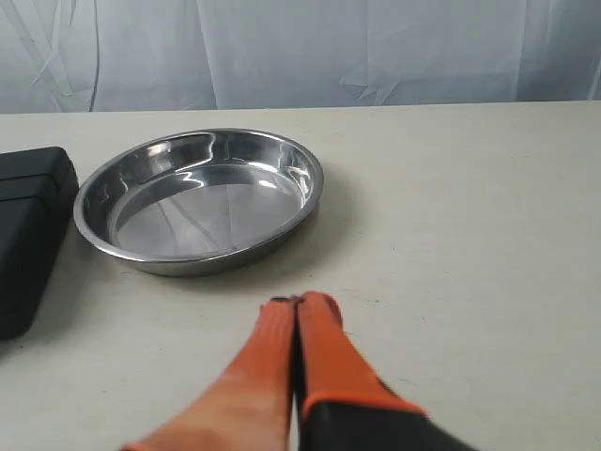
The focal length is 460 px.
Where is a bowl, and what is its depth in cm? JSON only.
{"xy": [202, 196], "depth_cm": 50.0}
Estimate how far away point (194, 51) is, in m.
0.726
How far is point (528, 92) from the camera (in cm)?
72.5
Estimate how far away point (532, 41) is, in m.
0.683
